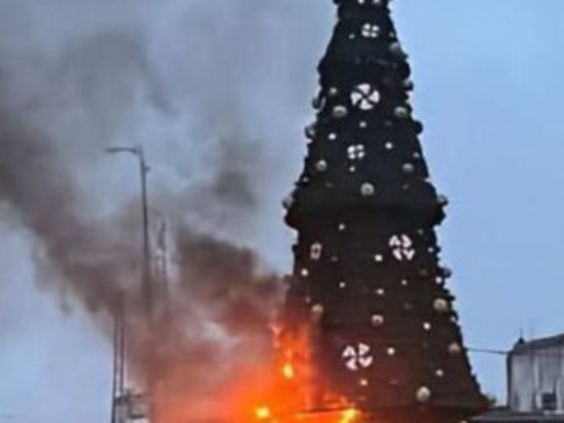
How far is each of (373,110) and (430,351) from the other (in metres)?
2.72

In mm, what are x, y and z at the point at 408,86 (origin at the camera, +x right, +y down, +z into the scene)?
(1415, -1392, 20288)

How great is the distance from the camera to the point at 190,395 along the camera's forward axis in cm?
2438

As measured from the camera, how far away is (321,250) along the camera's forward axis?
19.8 metres

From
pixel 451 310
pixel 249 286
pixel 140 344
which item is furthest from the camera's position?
pixel 140 344

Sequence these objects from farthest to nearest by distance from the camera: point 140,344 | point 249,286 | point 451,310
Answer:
point 140,344 > point 249,286 > point 451,310

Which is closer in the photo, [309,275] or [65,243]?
[309,275]

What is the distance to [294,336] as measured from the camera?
19.9m

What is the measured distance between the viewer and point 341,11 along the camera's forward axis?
2046cm

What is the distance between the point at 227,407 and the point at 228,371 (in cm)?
97

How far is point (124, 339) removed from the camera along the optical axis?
29.1 m

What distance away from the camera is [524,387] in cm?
6058

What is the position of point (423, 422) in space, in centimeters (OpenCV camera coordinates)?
(149, 222, 1906)

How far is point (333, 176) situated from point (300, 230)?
84 cm

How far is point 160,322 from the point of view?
26967mm

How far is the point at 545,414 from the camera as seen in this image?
55.3 meters

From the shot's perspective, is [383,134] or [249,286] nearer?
[383,134]

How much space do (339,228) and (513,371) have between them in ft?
139

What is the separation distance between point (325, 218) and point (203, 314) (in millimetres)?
4669

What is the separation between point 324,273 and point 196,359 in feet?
17.1

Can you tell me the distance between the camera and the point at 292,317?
20085 millimetres

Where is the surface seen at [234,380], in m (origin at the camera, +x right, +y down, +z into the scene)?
(-0.59, 2.11, 22.69)

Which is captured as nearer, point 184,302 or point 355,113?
point 355,113
